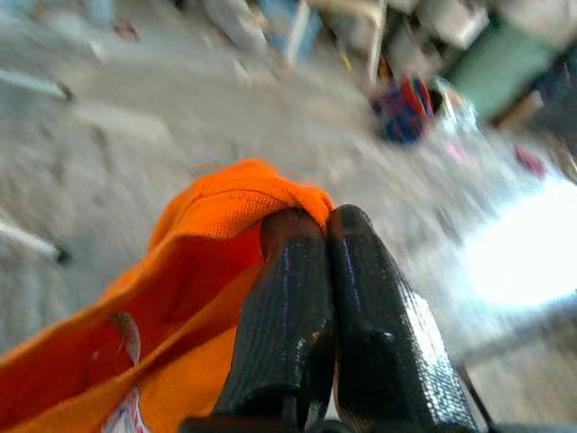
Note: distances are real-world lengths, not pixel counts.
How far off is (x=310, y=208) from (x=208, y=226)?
26 mm

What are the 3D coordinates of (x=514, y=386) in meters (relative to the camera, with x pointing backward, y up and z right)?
(-1.028, -0.492, 0.640)

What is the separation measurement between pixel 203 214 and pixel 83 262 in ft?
2.726

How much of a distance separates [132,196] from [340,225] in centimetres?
94.6

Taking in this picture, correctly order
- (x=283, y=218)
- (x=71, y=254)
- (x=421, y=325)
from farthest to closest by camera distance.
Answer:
(x=71, y=254)
(x=283, y=218)
(x=421, y=325)

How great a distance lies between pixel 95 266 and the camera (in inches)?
31.59

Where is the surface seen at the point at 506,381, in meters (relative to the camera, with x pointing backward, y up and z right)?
(-1.028, -0.477, 0.618)

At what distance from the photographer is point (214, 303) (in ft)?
0.351

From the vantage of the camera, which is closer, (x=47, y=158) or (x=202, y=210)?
(x=202, y=210)

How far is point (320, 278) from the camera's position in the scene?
64mm

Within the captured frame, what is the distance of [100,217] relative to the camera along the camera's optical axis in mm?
868

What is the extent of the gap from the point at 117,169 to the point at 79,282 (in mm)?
324

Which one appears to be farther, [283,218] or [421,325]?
[283,218]

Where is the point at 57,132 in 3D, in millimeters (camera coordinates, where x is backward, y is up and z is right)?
(-958, 211, -607)

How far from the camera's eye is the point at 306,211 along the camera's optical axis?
0.280ft

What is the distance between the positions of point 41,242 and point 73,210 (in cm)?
12.1

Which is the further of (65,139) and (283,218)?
(65,139)

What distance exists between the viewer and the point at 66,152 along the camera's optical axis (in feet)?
3.059

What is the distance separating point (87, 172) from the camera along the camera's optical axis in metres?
0.923

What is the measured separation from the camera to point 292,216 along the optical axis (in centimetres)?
8.3

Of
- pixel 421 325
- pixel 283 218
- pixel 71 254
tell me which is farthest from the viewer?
pixel 71 254

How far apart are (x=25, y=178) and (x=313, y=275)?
101.4 centimetres

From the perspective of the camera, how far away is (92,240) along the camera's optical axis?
0.832 metres
